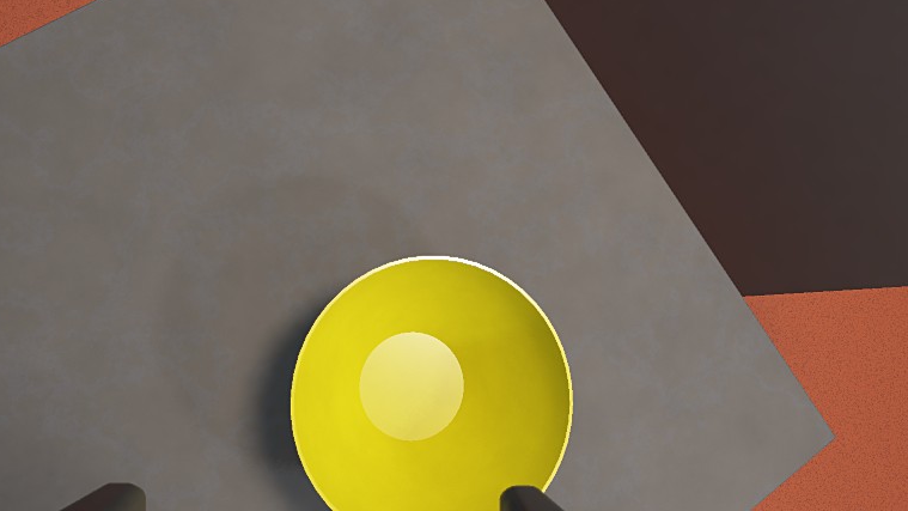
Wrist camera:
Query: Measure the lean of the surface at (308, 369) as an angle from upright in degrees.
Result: 22
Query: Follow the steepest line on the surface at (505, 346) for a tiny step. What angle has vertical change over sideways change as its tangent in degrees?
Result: 60
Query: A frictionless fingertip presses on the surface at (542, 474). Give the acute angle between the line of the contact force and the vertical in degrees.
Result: 74
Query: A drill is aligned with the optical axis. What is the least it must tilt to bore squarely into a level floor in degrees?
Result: 15
